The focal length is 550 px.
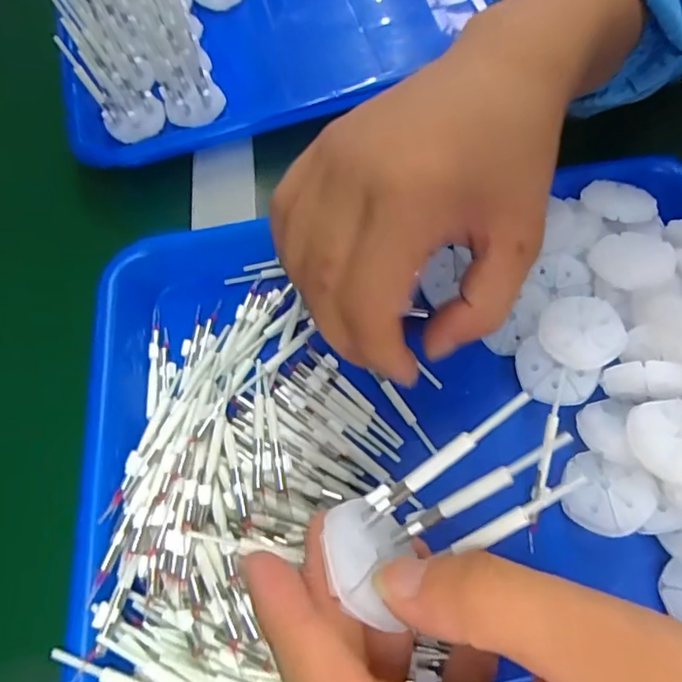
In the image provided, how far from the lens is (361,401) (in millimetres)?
274

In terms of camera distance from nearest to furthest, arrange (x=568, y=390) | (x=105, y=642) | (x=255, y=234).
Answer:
(x=105, y=642), (x=568, y=390), (x=255, y=234)

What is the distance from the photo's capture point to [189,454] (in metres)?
0.26

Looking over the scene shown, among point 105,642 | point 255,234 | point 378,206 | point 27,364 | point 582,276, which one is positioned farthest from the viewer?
point 27,364

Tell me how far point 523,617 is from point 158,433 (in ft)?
0.61

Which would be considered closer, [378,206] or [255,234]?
[378,206]

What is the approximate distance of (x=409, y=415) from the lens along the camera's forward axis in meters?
0.27

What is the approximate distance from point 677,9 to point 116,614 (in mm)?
354

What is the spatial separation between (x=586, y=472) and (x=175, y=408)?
192 millimetres

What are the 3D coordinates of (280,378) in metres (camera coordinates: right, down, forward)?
(-0.029, 0.018, 0.282)

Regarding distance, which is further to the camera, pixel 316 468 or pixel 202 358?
pixel 202 358

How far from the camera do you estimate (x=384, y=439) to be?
265mm

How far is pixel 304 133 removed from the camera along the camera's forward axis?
371mm

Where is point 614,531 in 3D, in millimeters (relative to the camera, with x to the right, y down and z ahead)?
(113, 77, 221)

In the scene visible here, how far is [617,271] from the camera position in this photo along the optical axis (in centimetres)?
25.5

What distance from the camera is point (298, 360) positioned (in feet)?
0.93

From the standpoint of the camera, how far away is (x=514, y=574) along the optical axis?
14.5 cm

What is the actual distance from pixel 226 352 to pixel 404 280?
13.1 cm

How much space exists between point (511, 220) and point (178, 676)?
0.21 m

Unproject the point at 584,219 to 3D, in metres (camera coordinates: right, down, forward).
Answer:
(0.132, -0.066, 0.278)

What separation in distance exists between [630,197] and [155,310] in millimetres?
265

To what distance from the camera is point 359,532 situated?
17.0 centimetres

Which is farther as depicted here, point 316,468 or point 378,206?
point 316,468
